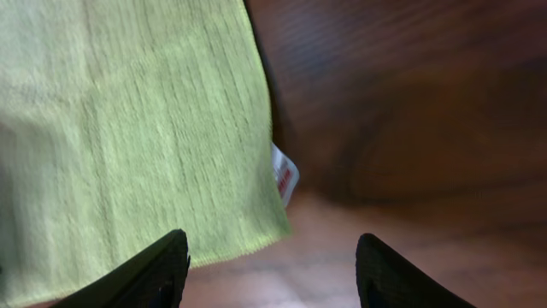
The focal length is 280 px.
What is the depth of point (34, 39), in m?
0.246
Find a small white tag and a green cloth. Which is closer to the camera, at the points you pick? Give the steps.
Small white tag: at (285, 171), depth ≈ 16.3 cm
Green cloth: at (135, 139), depth ≈ 20.1 cm
Depths: 16.3 < 20.1
Answer: small white tag
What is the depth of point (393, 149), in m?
0.146
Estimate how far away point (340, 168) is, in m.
0.153
